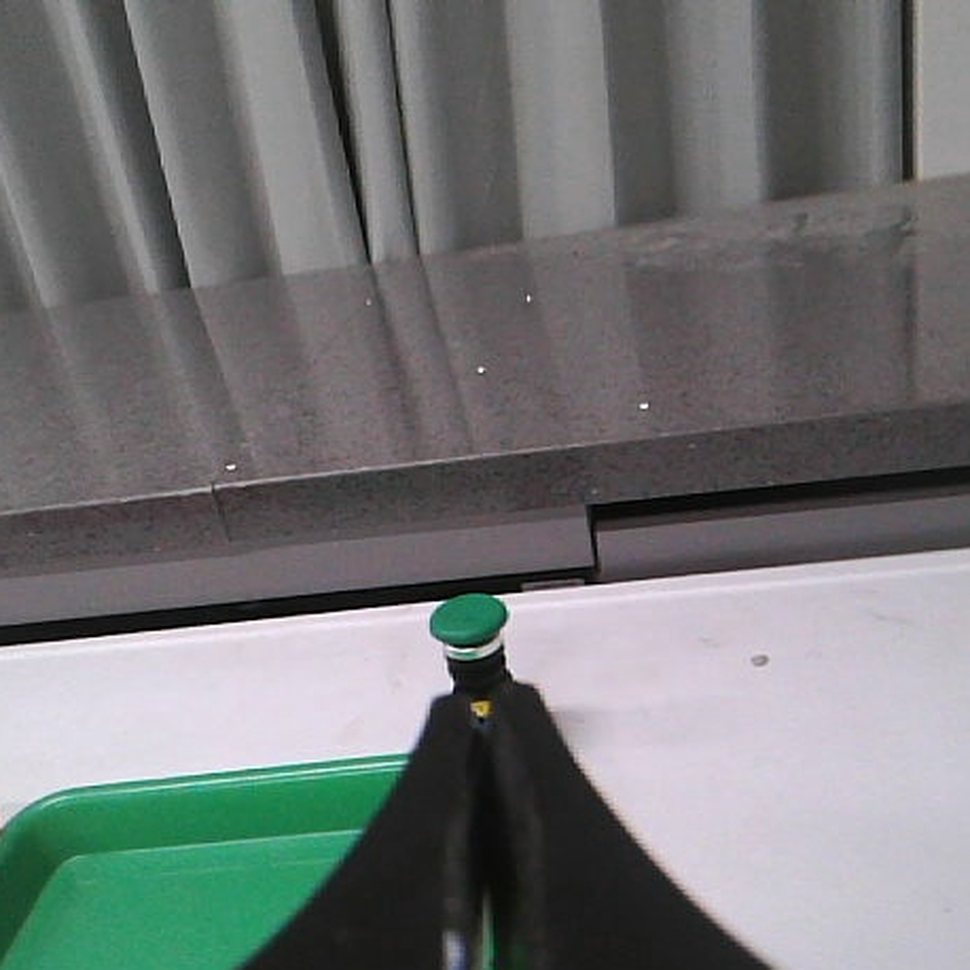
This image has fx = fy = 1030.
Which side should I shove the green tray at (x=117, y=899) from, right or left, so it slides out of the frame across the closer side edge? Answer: Right
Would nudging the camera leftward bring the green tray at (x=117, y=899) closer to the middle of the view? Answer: Yes
